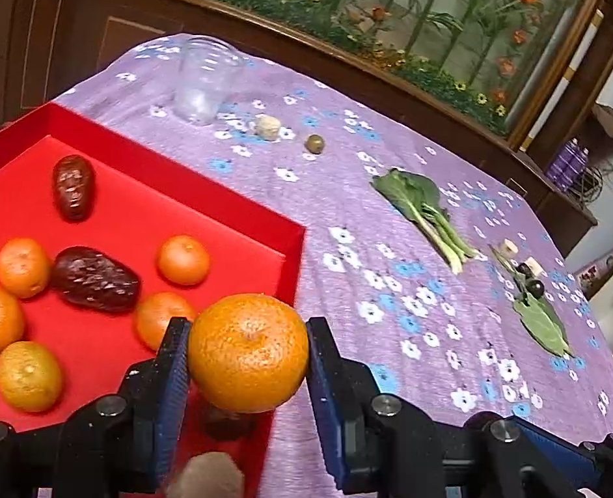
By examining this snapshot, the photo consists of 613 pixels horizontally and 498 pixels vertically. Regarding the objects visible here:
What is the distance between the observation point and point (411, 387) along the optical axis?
29.0 centimetres

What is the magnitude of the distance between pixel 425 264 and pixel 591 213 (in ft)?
5.743

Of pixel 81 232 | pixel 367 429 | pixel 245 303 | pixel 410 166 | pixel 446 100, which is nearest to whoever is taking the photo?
pixel 367 429

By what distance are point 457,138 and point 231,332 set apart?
1.591 meters

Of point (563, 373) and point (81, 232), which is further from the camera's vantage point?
point (563, 373)

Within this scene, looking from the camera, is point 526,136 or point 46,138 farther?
point 526,136

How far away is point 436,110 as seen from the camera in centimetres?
141.2

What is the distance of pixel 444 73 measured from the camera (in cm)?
142.0

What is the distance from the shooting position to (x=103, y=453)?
59 mm

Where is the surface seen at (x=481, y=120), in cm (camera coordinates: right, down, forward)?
(74.0, -51.3, 148.9)

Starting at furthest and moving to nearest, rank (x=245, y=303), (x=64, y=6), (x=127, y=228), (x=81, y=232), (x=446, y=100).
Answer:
(x=446, y=100)
(x=64, y=6)
(x=127, y=228)
(x=81, y=232)
(x=245, y=303)

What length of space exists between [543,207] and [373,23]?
1.047m

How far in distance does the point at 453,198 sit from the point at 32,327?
0.619 meters

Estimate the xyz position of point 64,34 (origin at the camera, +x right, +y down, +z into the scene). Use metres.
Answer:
(-0.877, -0.795, 1.125)

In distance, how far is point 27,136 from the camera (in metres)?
0.245

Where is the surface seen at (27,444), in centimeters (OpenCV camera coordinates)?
(-5.7, 4.3, 6.2)

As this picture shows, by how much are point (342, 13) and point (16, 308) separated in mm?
1442

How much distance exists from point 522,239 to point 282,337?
705 millimetres

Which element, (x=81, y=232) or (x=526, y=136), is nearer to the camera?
(x=81, y=232)

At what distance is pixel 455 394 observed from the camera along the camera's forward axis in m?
0.305

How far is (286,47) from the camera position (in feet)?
4.105

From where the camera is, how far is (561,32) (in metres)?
1.243

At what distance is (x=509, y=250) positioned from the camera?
1.860 feet
